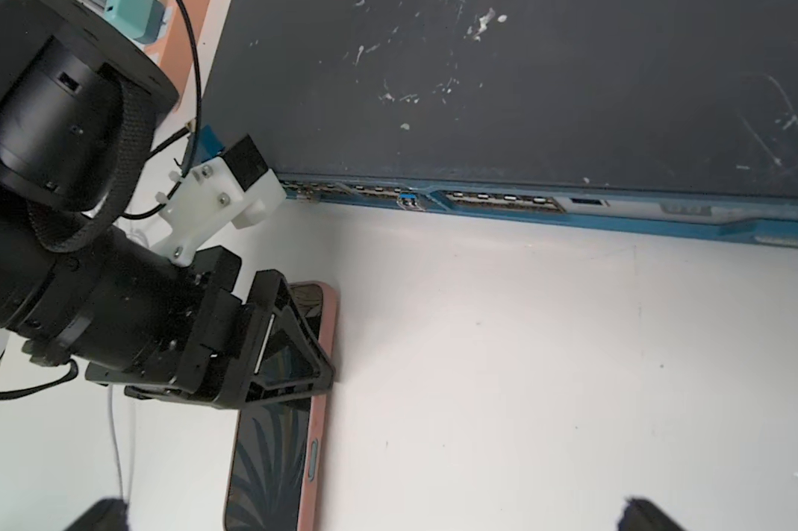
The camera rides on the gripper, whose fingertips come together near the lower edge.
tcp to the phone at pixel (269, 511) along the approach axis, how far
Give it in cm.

13.2 centimeters

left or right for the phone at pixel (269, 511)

left

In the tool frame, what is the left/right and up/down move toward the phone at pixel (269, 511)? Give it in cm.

left 6.0 centimeters; down 17.4 centimeters

